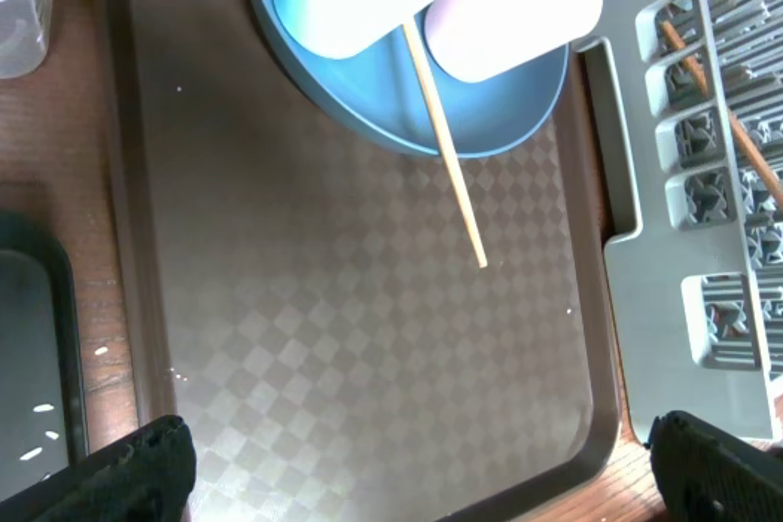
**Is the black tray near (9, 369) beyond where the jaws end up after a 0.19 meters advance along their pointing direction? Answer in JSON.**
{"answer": false}

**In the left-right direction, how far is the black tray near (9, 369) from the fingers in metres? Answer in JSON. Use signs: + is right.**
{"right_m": -0.158}

